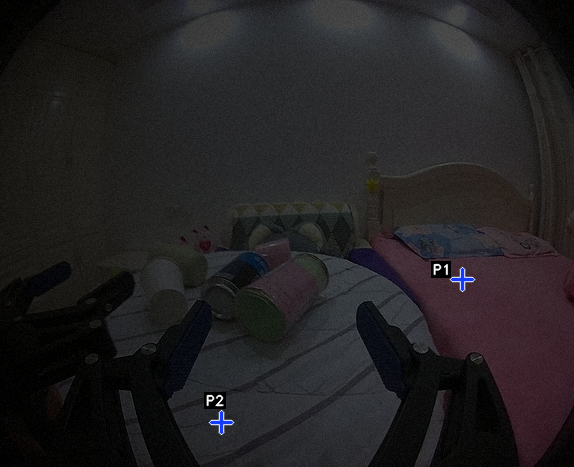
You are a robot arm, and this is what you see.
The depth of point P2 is 12.1 cm.
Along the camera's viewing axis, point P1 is 61.0 cm out.
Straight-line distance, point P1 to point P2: 86.0 cm.
